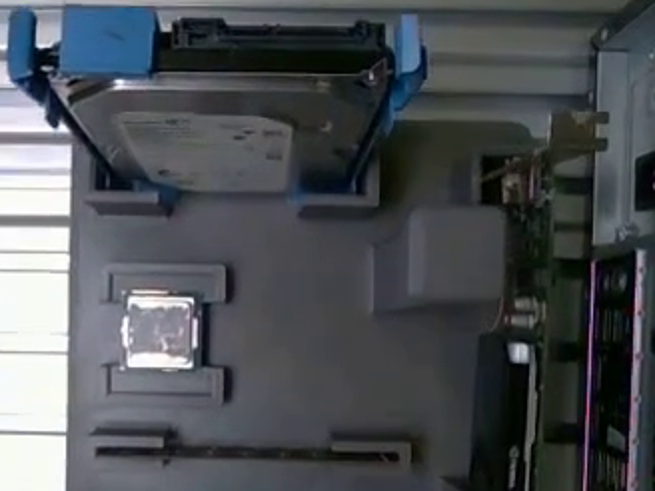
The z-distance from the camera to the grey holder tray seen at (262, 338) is 14.4 inches.
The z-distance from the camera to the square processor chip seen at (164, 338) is 13.8 inches.
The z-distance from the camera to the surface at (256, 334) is 14.4 inches.
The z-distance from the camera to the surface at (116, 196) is 13.1 inches.
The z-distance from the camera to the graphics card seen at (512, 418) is 11.8 inches.
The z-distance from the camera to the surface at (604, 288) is 14.5 inches.
